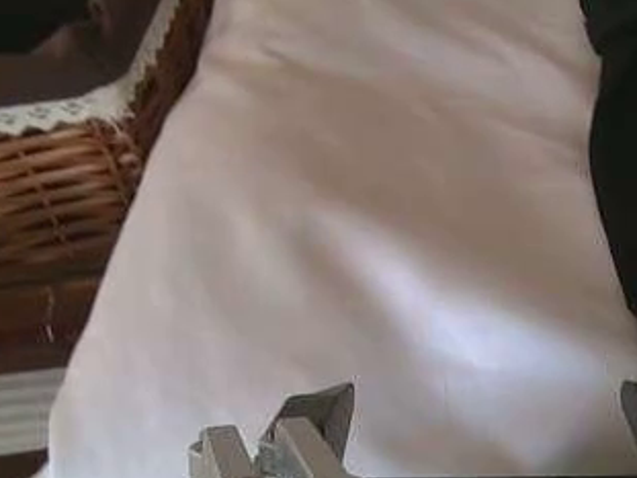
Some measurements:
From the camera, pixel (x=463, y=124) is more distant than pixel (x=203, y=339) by 7.5 centimeters.
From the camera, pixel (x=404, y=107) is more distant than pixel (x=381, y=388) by 10.2 centimeters.
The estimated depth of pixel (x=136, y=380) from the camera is 26.7 centimeters.
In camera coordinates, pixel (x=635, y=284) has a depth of 26.8 centimeters.
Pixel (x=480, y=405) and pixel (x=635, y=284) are 7.3 centimeters apart.
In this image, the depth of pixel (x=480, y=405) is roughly 24.5 centimeters.
